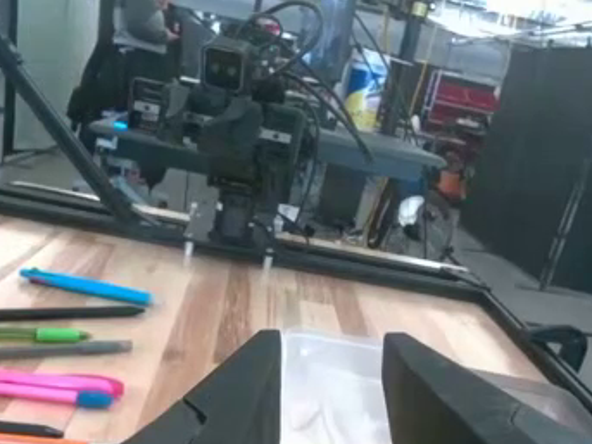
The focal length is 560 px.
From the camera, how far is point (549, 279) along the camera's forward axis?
399.8 cm

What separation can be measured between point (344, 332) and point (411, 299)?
0.601 feet

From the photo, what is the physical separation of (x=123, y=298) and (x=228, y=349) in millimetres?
129

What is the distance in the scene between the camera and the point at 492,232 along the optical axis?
465.4 cm

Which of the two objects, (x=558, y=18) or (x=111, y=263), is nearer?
(x=111, y=263)

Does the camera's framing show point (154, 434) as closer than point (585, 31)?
Yes

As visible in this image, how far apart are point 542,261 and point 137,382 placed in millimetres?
4082

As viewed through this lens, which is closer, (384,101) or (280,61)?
(280,61)

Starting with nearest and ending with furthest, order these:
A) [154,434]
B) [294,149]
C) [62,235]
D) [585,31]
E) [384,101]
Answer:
[154,434]
[294,149]
[62,235]
[384,101]
[585,31]

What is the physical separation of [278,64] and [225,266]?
260mm

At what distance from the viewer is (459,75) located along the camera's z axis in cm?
489.0

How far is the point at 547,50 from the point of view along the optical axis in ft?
14.32

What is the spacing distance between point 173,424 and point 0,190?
81.7cm

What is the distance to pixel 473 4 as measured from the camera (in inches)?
187.88

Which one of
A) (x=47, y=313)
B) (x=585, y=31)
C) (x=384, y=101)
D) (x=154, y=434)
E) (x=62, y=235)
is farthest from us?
(x=585, y=31)

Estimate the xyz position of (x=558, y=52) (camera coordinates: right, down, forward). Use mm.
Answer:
(1931, -1243, 4234)

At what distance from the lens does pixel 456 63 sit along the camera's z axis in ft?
16.11

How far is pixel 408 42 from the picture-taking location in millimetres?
1699

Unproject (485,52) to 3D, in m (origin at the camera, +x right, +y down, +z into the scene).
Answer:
(1.605, -1.429, 4.864)

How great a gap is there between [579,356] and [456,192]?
471.6cm

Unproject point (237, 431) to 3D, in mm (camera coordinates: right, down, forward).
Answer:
(-7, 25, 64)

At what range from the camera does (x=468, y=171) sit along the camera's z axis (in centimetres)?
514.7

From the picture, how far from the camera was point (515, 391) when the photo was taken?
1.766 feet
